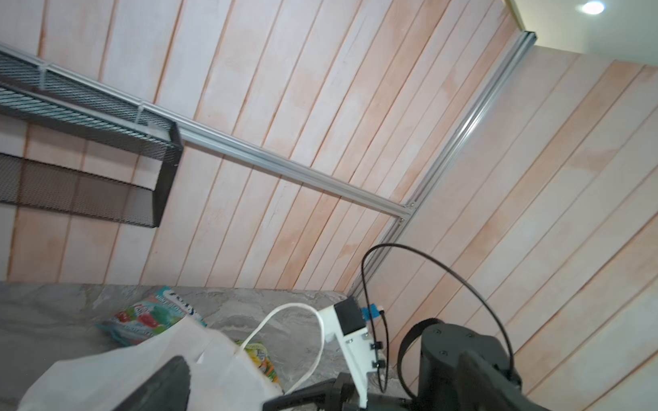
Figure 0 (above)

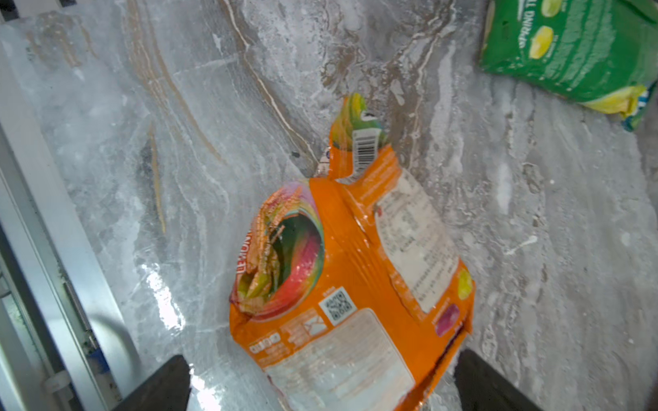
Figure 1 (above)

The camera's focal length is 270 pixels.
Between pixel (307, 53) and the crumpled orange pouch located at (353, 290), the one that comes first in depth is the crumpled orange pouch located at (353, 290).
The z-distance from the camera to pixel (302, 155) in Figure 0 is 66.4 centimeters.
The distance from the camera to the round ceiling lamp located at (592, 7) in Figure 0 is 59.2 centimeters.
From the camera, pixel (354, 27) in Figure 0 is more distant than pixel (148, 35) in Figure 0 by 15.8 centimeters.
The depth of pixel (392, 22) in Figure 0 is 61.2 centimeters.
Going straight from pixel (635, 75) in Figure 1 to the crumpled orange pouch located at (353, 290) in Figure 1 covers 23.7 centimeters.
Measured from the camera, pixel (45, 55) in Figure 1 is 13.8 centimeters away.
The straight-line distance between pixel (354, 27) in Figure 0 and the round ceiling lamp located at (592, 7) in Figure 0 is 49.7 centimeters.
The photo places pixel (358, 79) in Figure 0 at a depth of 63.8 centimeters.
